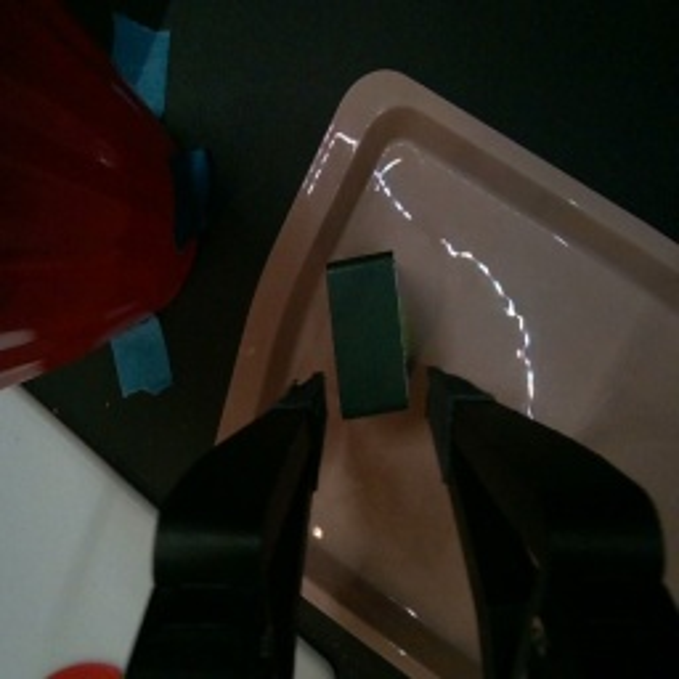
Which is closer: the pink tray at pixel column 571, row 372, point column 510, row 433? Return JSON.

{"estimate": "point column 510, row 433"}

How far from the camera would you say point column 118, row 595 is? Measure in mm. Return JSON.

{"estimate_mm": 183}

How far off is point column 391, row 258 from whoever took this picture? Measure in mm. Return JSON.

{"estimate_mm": 126}

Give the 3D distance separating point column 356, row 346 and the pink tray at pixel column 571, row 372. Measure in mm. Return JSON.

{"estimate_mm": 90}

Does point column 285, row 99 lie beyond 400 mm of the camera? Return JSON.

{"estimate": false}

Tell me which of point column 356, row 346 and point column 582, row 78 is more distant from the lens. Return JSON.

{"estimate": "point column 582, row 78"}

